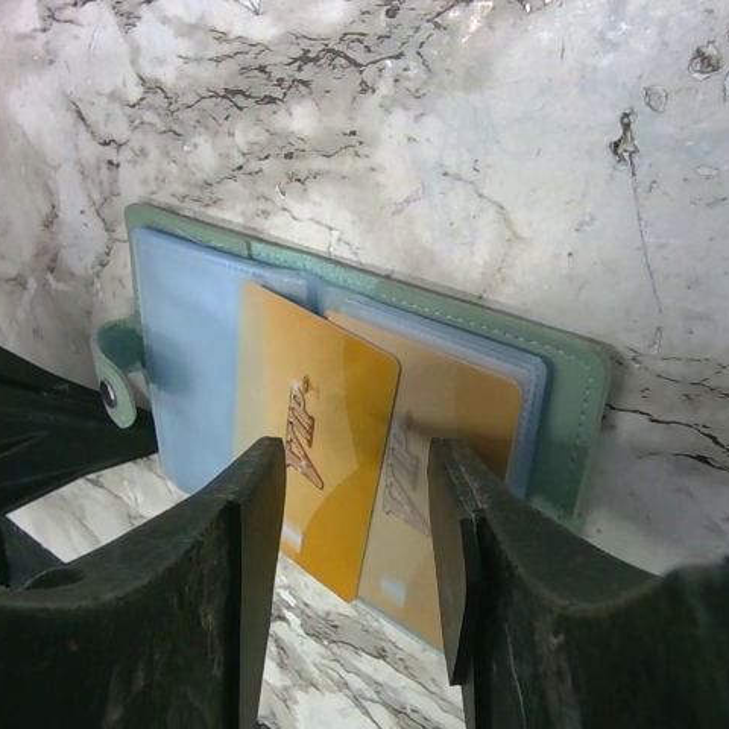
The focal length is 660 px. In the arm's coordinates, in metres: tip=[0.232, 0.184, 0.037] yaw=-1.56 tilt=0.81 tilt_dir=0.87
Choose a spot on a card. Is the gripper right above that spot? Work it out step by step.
Card: pixel (315, 375)
Where the gripper would land: (405, 422)
Offset right in the picture ≈ -0.029 m
Offset up in the picture ≈ 0.005 m
Picture right, in the arm's axes = (cos(yaw), sin(yaw)) = (cos(-1.56), sin(-1.56)) = (0.011, -1.000)
Picture up, in the arm's axes = (-sin(yaw), cos(yaw)) = (1.000, 0.011)
Move = offset right * picture right + offset up * picture up = -0.029 * (0.011, -1.000) + 0.005 * (1.000, 0.011) = (0.005, 0.029) m
Target = tip + move = (0.232, 0.184) + (0.005, 0.029) = (0.237, 0.213) m
Length of the move = sqrt(0.005^2 + 0.029^2) = 0.029 m
Lined up (within 0.02 m)? 0.029 >= 0.02, so no
